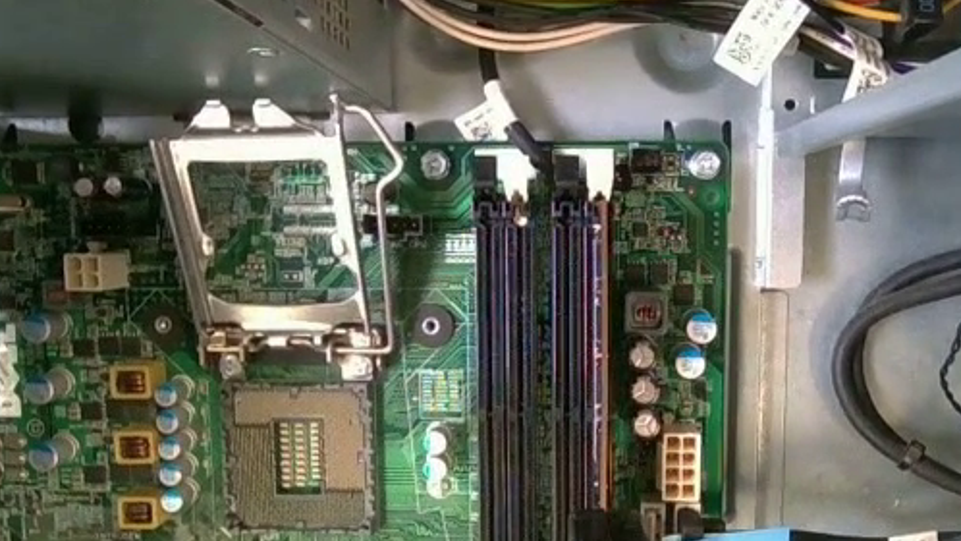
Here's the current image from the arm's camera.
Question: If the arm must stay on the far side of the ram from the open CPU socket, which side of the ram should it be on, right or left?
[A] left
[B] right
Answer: [B]

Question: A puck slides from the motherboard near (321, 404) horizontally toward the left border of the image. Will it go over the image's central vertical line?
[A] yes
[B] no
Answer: [B]

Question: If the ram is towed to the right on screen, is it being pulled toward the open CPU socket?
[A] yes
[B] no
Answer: [B]

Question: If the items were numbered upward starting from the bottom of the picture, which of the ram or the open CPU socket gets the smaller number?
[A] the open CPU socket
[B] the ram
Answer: [A]

